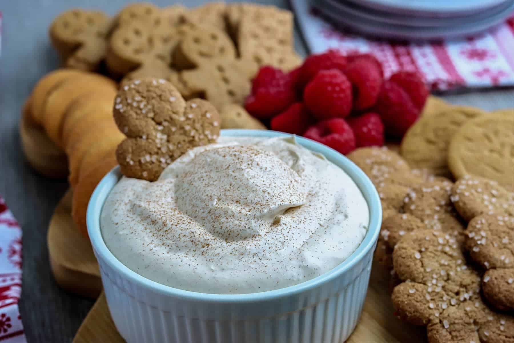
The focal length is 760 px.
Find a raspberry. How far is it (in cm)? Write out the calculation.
Pixel: (395, 109)
Edge pixels: (387, 81), (403, 135)
Apparent size = √((403 − 387)² + (135 − 81)²) = 56 px
Actual size ≈ 2.5 cm
Depth = focal length × actual size ÷ apparent size = 760 × 2.5 ÷ 56 = 33.9 cm
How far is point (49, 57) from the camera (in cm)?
43.2
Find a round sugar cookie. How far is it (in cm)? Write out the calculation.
Pixel: (435, 138)
Edge pixels: (409, 163), (465, 107)
Apparent size = √((465 − 409)² + (163 − 107)²) = 79 px
Actual size ≈ 3.5 cm
Depth = focal length × actual size ÷ apparent size = 760 × 3.5 ÷ 79 = 33.7 cm
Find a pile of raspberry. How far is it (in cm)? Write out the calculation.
Pixel: (339, 101)
Edge pixels: (248, 97), (423, 104)
Apparent size = √((423 − 248)² + (104 − 97)²) = 175 px
Actual size ≈ 7.6 cm
Depth = focal length × actual size ÷ apparent size = 760 × 7.6 ÷ 175 = 33.0 cm
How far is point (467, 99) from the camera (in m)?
0.401
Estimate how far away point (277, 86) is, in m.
0.337
